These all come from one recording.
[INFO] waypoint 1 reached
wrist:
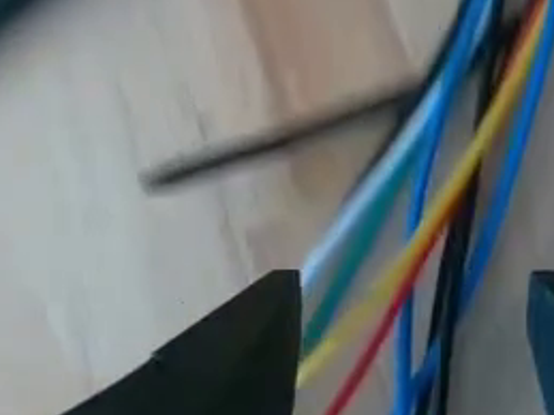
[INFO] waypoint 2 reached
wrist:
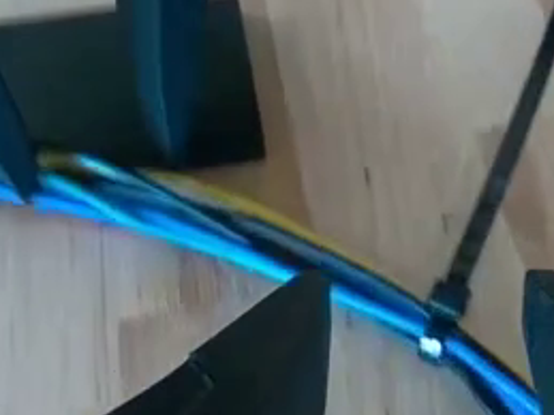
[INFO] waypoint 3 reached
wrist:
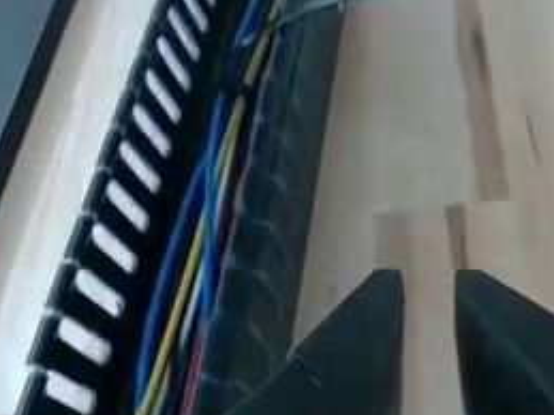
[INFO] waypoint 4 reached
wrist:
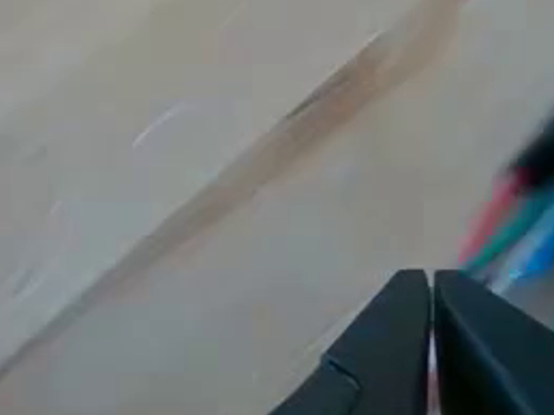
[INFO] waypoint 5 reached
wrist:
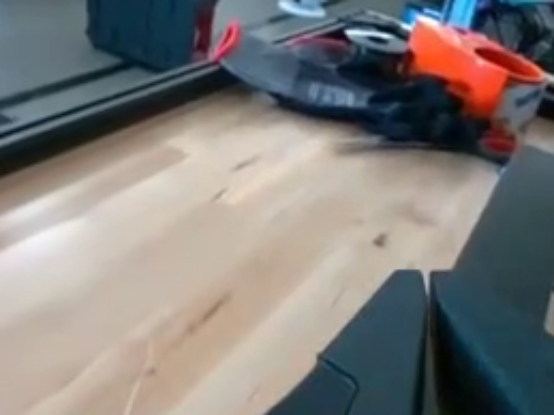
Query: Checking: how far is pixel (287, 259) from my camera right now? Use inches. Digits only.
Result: 16
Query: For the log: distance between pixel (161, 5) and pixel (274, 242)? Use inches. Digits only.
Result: 106
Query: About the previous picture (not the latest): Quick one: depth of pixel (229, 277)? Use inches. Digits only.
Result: 6
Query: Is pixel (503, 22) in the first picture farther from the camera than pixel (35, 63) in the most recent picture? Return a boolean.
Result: false
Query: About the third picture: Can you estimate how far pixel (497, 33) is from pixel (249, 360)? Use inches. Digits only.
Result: 6
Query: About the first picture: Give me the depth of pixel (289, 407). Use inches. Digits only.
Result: 4
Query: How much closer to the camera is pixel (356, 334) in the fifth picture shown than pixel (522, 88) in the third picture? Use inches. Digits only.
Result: 6
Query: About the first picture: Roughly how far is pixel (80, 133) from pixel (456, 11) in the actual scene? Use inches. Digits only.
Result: 3
